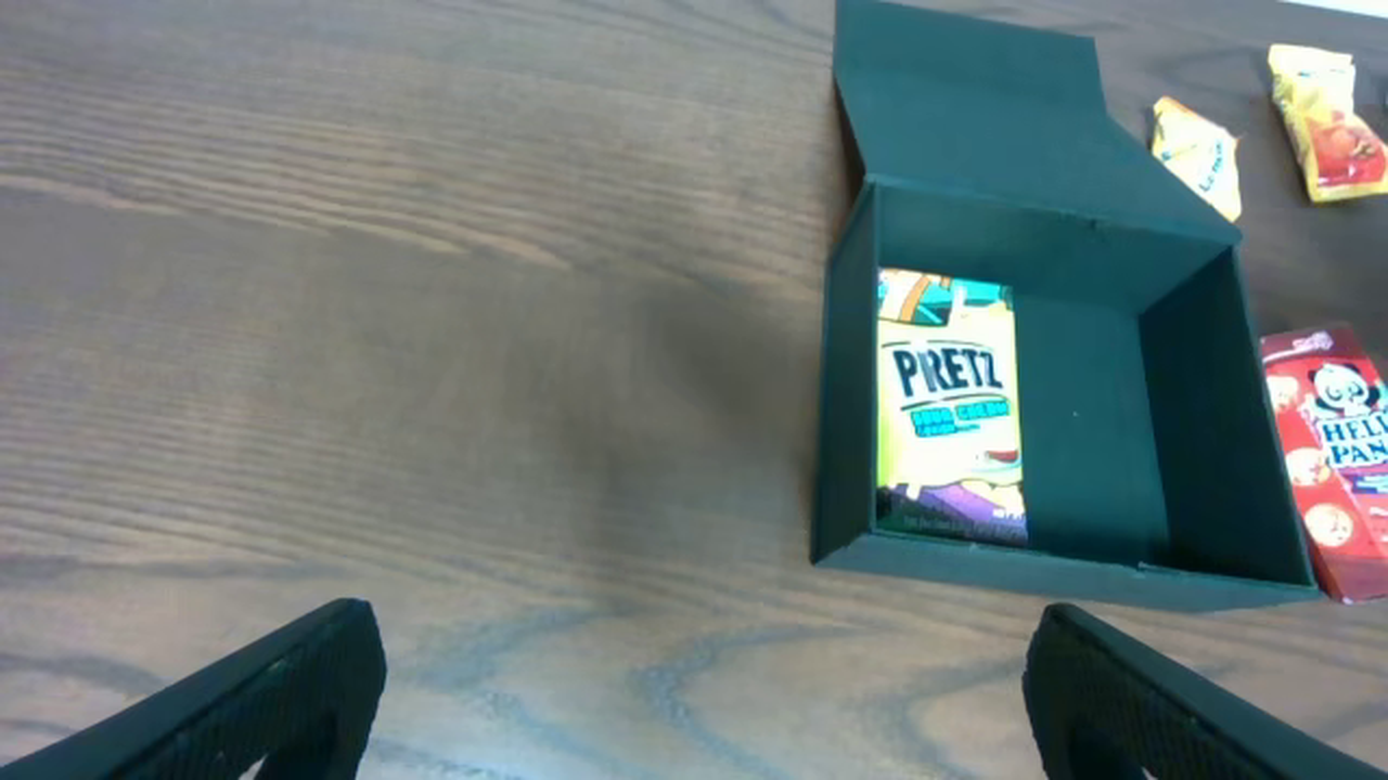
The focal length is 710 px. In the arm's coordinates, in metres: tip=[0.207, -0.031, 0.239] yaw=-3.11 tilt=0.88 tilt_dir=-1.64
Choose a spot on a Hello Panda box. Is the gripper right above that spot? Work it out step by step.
Hello Panda box: at (1328, 393)
Going straight down, the gripper lands at: (632, 682)
Offset right in the picture ≈ 0.365 m
Offset up in the picture ≈ 0.145 m
Picture right, in the arm's axes = (cos(yaw), sin(yaw)) = (cos(-3.11), sin(-3.11)) = (-1.000, -0.032)
Picture up, in the arm's axes = (-sin(yaw), cos(yaw)) = (0.032, -1.000)
Move = offset right × picture right + offset up × picture up = 0.365 × (-1.000, -0.032) + 0.145 × (0.032, -1.000) = (-0.360, -0.157) m
Goal = tip + move = (0.207, -0.031) + (-0.360, -0.157) = (-0.153, -0.188) m
Distance to move = √((-0.360)² + (-0.157)²) = 0.393 m
Lined up (within 0.02 m)? 0.393 ≥ 0.02, so no
